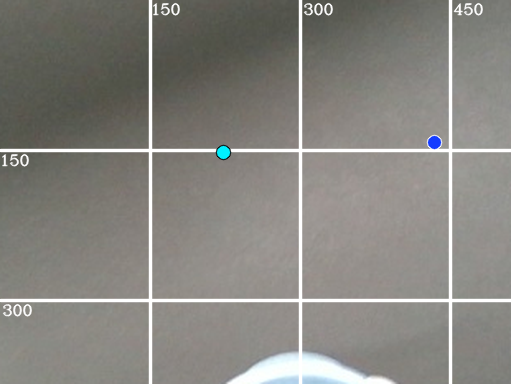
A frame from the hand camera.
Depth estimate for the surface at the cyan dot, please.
~13.3 in
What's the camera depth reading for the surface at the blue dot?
~13.2 in
